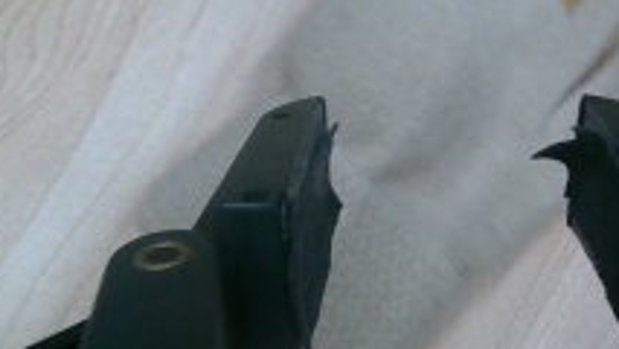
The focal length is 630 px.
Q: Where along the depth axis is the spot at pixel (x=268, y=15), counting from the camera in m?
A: About 0.199 m from the camera.
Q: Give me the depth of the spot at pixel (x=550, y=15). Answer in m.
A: It's about 0.189 m away.
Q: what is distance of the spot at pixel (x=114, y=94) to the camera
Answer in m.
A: I'd say 0.192 m.
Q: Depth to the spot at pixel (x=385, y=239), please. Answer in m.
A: About 0.174 m.
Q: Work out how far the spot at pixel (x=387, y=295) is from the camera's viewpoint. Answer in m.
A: Close to 0.171 m.
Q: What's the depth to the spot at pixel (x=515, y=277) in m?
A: The spot at pixel (x=515, y=277) sits about 0.176 m away.
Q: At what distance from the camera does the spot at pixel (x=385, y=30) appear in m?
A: Looks like 0.172 m.
